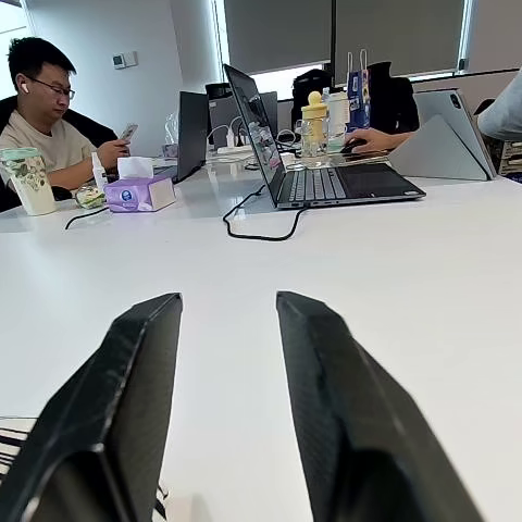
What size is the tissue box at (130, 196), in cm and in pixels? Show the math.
Physical span ≈ 15.0 cm
Edge pixels: (106, 199), (173, 191)
Span in pixels = sqrt((173 - 106)^2 + (199 - 191)^2) = 67 px
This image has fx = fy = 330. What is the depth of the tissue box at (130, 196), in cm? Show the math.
Distance from the camera = focal length * physical span / span in pixels = 330 * 15.0 / 67 = 73.9 cm
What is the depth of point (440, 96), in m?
0.65
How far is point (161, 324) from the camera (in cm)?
8.0
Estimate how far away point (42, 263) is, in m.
0.51
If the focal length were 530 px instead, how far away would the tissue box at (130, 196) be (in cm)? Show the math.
Distance from the camera = focal length * physical span / span in pixels = 530 * 15.0 / 67 = 118.7 cm
